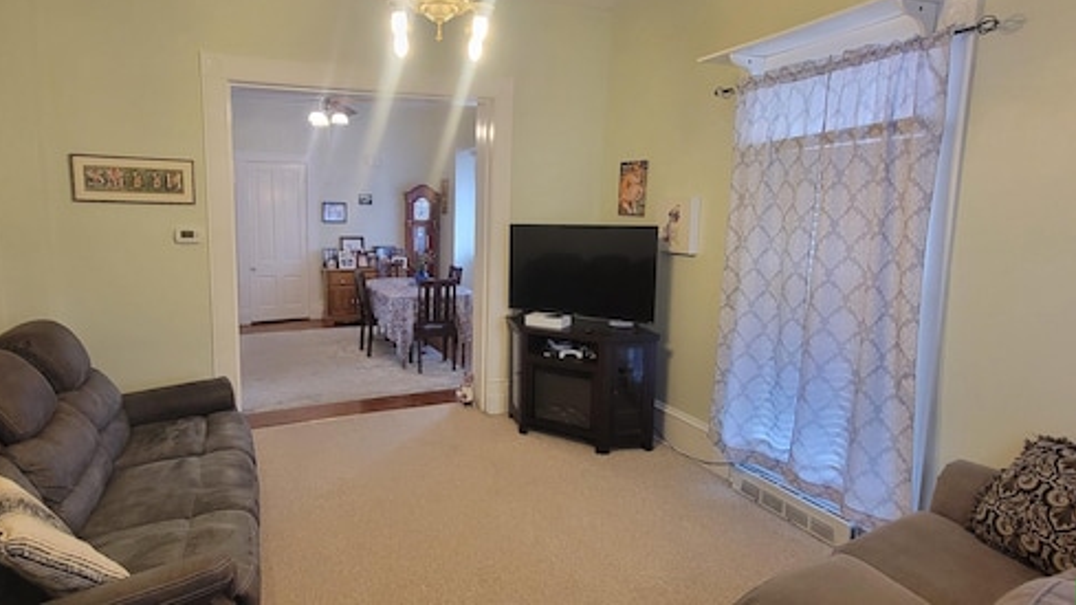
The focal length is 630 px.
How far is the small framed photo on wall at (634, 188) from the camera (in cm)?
418.6
